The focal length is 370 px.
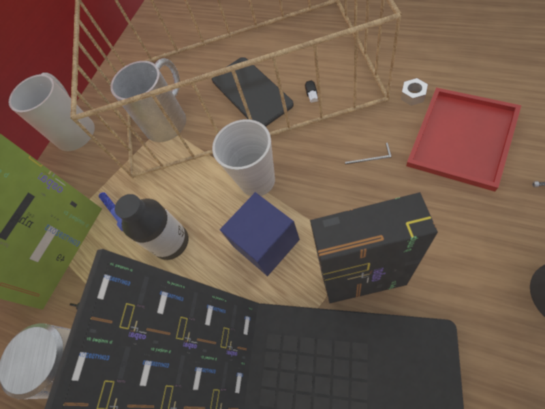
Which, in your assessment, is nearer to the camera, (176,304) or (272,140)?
(176,304)

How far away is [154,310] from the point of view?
33.0cm

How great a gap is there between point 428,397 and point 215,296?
0.237 m

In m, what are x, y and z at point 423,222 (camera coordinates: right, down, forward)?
(0.117, 0.014, 0.288)

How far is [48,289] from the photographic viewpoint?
1.645ft

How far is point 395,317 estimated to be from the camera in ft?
1.336

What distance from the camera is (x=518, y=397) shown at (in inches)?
14.46

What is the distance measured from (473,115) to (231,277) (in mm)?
396

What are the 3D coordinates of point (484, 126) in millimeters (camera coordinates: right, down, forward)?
(287, -106, 502)

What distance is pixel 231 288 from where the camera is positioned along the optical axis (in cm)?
46.8

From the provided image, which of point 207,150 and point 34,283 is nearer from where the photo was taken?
point 34,283

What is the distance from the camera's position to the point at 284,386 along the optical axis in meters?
0.396

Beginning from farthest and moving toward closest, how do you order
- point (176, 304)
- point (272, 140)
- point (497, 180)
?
point (272, 140), point (497, 180), point (176, 304)

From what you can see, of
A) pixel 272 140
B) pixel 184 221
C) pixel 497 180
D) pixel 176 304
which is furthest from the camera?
pixel 272 140

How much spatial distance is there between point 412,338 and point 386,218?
0.577 ft

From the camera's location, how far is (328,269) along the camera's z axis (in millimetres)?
314

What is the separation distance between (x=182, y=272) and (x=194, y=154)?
0.186m

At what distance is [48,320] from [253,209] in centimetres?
31.8

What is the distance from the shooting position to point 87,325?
28.3 cm

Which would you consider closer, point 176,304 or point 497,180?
point 176,304

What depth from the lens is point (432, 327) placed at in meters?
0.397

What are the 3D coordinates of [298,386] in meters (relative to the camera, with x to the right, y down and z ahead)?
(0.028, 0.194, 0.394)

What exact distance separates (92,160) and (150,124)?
0.130 meters
